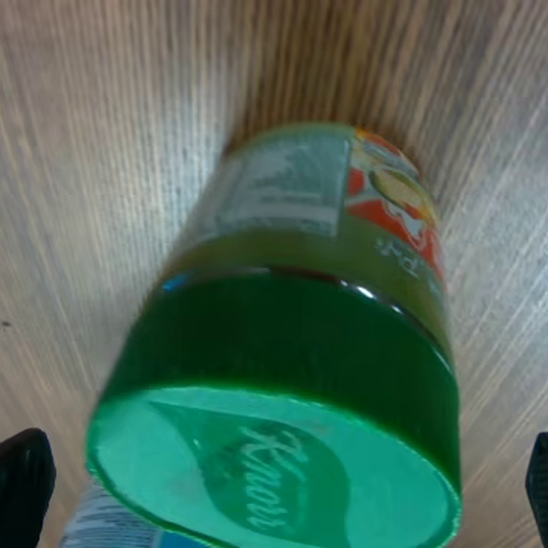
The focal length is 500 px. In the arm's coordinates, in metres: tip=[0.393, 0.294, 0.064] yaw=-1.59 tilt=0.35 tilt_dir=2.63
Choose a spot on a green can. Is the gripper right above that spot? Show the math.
Green can: pixel (273, 428)
Going straight down, the gripper lands at: (289, 454)
Offset right in the image ≈ 0.000 m
Offset up in the image ≈ 0.025 m
Image right, in the arm's axes = (cos(yaw), sin(yaw)) = (cos(-1.59), sin(-1.59)) = (-0.019, -1.000)
Image up, in the arm's axes = (-sin(yaw), cos(yaw)) = (1.000, -0.019)
Move = offset right × image right + offset up × image up = 0.000 × (-0.019, -1.000) + 0.025 × (1.000, -0.019) = (0.025, 0.000) m
Target = tip + move = (0.393, 0.294) + (0.025, 0.000) = (0.418, 0.294) m
Length of the move = √(0.025² + 0.000²) = 0.025 m
Lined up (within 0.02 m)? 0.025 ≥ 0.02, so no
